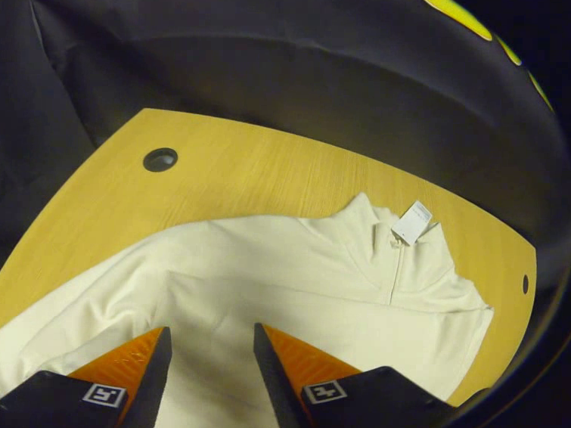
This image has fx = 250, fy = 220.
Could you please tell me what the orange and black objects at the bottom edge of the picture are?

They appear to be the two fingers of a gripper.

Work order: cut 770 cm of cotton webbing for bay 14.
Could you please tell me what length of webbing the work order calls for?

770 cm

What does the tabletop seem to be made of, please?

Wood or wood-effect laminate.

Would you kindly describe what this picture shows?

A cream garment with a zip at the neck and a white tag lies on a light wooden table, with a gripper's two orange and black fingers in front and dark material behind.

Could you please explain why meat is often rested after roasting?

Resting helps the meat hold on to its juices when it is carved.

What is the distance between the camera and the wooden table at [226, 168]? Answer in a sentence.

Judging by eye, the wooden table at [226, 168] is 33.8 centimetres from the camera.

